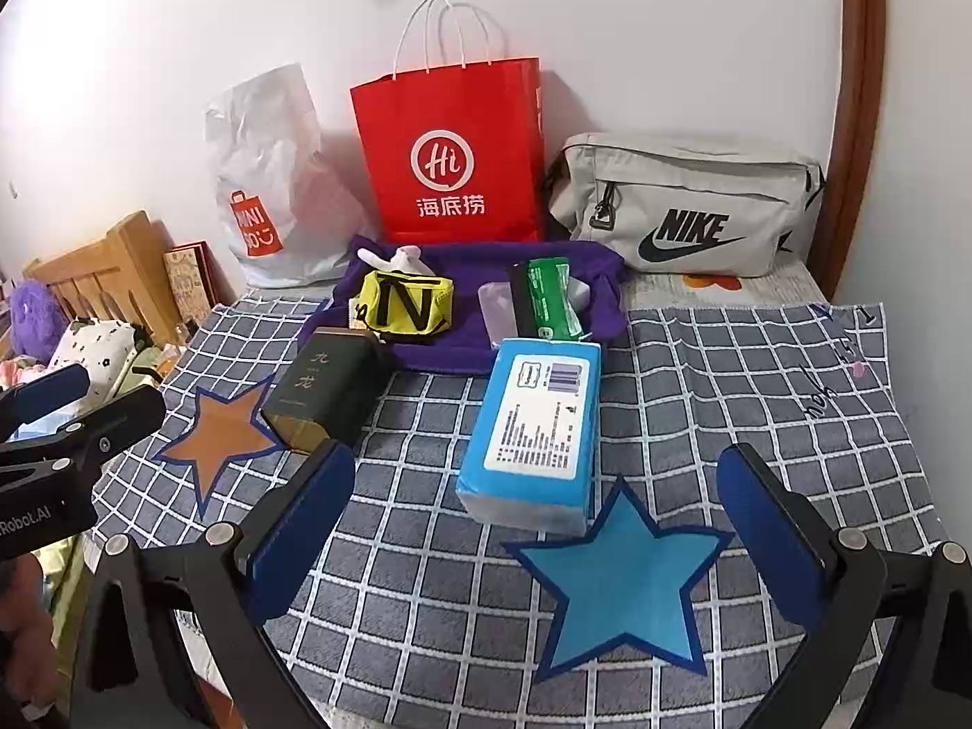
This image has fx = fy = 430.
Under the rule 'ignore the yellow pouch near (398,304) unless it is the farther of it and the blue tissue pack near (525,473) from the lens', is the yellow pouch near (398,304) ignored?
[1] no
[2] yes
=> 1
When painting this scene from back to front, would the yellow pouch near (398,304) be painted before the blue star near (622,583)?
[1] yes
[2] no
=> 1
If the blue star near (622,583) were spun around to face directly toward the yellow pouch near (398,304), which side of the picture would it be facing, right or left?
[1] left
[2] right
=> 1
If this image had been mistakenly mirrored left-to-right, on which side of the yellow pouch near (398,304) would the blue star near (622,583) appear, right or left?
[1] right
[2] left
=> 2
